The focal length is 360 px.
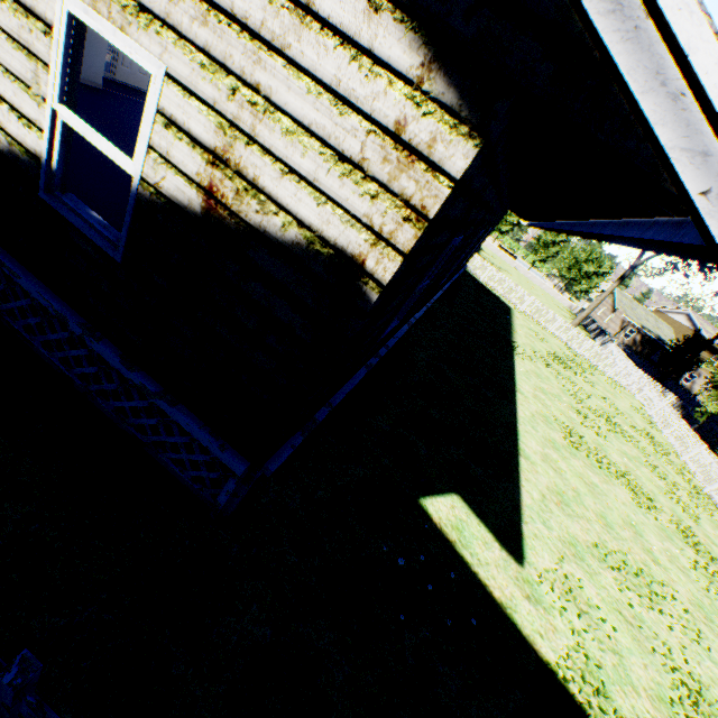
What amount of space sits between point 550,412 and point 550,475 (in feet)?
14.1

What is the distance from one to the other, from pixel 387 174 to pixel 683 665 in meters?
9.81

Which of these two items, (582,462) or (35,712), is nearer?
(35,712)

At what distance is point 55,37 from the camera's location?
2672 mm

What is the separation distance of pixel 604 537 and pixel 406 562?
246 inches

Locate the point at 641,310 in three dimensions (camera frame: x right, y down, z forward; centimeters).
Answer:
(4391, -760, 5588)

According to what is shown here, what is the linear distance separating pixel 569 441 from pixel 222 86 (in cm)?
1302

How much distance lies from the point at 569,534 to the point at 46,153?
33.3 feet

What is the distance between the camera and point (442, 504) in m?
6.21

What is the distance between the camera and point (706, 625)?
313 inches

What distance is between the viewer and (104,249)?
10.5ft

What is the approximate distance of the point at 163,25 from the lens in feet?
7.74

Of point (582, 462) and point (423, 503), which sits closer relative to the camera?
point (423, 503)

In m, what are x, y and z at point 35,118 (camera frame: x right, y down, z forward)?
(-2.72, -2.02, 3.02)

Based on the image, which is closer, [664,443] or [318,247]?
[318,247]

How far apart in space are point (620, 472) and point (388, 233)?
45.4 feet

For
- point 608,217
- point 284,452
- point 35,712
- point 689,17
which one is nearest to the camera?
point 689,17

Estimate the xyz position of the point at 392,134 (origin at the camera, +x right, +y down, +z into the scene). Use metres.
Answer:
(0.19, -1.31, 2.08)

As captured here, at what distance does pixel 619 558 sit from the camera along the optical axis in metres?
8.08

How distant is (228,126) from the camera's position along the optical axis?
243cm

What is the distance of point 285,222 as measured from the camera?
2.51m

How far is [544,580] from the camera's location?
6.18 meters

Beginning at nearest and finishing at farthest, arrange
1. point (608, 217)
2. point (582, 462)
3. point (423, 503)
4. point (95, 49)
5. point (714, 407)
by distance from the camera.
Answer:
point (608, 217), point (423, 503), point (95, 49), point (582, 462), point (714, 407)
